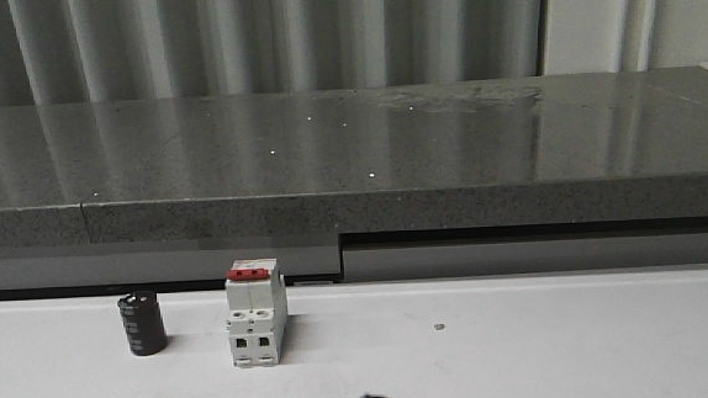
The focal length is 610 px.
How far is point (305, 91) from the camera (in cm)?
107.0
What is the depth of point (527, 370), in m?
0.448
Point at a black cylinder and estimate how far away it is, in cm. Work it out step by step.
Position in the image: (139, 308)
Edges: (135, 293), (150, 354)
Span in the image = √((150 − 135)² + (354 − 293)²) = 63 px
True span ≈ 5.1 cm
Distance from the camera = focal length × true span / span in the image = 610 × 5.1 / 63 = 49.4 cm
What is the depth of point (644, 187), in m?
0.523
